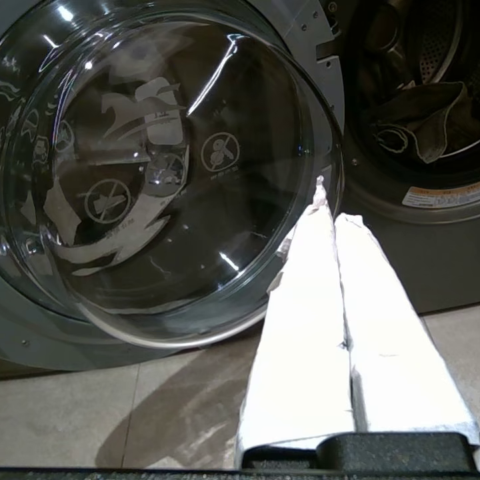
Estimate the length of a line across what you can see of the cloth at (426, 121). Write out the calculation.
Real size ~ 18.1 cm
Endpoints: (379, 143), (471, 102)
Size in the image = sqrt((471 - 379)**2 + (143 - 102)**2) = 101 px
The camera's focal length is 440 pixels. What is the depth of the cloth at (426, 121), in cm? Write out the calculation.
Depth = focal length * real size / size in the image = 440 * 18.1 / 101 = 78.9 cm
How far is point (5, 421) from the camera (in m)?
0.912
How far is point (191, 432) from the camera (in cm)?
86.7
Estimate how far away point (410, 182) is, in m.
0.833
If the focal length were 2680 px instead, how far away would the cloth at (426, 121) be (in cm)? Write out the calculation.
Depth = focal length * real size / size in the image = 2680 * 18.1 / 101 = 480.3 cm
